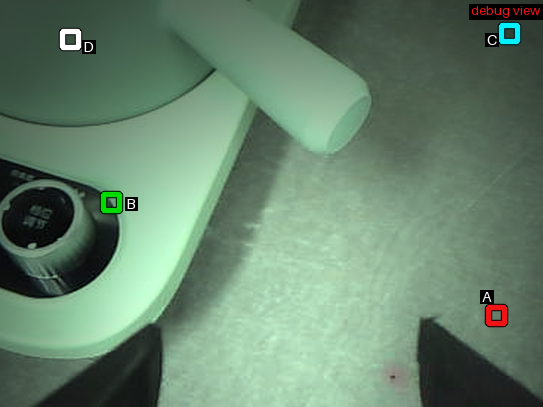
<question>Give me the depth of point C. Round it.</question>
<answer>Approximately 40 cm</answer>
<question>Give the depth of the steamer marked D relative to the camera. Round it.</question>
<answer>Approximately 25 cm</answer>
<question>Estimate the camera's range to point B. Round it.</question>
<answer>Approximately 28 cm</answer>
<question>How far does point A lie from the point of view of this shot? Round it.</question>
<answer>Approximately 32 cm</answer>
